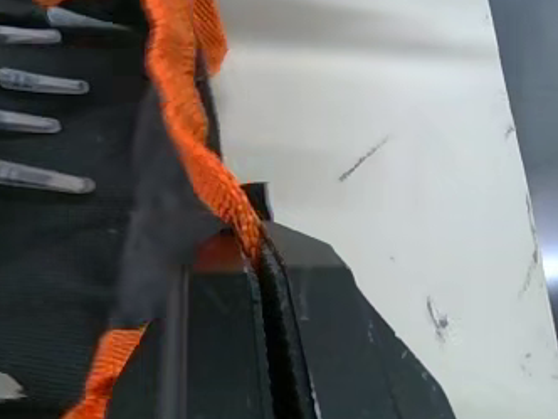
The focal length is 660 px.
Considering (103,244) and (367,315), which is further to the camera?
(103,244)

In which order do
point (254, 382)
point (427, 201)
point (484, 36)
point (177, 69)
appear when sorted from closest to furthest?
1. point (254, 382)
2. point (177, 69)
3. point (427, 201)
4. point (484, 36)

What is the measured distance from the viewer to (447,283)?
6.41 inches

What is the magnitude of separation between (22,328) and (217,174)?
0.065m

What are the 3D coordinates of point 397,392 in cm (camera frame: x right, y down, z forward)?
(1.1, 1.7, 6.6)

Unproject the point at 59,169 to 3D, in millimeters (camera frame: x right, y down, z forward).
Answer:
(-55, -10, 161)

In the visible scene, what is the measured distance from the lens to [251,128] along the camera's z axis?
0.621 feet

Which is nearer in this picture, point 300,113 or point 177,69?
point 177,69

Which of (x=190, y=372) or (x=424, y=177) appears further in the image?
(x=424, y=177)

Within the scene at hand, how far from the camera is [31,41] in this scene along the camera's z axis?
0.186 m

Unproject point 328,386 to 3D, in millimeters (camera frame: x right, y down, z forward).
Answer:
(4, 17, 64)

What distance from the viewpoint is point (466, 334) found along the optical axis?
6.11 inches

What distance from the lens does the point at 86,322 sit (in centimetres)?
13.6

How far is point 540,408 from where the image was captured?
0.147 metres

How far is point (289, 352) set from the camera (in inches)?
2.64

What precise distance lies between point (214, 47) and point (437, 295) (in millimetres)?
94

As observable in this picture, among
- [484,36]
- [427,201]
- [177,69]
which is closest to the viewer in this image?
[177,69]

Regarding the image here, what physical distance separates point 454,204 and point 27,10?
136mm

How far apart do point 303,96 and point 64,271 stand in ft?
0.295

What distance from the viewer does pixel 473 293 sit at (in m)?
0.162

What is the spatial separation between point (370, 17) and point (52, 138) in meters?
0.114

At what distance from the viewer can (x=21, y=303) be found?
0.138 meters

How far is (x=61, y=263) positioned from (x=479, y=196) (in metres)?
0.108
